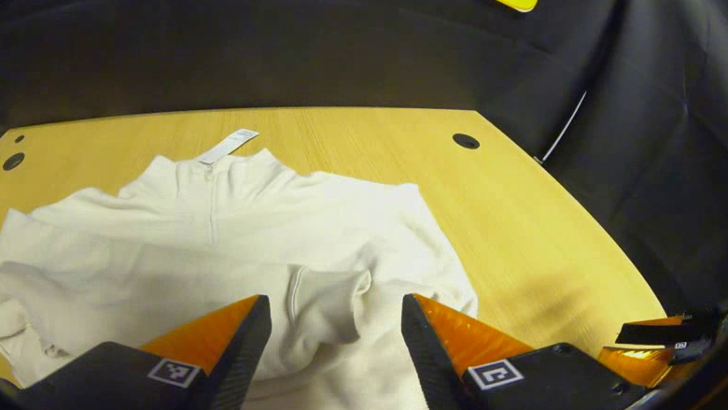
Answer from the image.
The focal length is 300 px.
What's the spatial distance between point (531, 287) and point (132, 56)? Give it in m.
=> 0.644 m
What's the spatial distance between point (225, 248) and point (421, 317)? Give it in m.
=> 0.211 m
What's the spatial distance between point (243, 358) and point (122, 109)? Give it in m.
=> 0.527 m
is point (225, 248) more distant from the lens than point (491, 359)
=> Yes
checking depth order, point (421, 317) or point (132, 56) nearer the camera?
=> Point (421, 317)
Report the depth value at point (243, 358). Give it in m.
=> 0.093 m
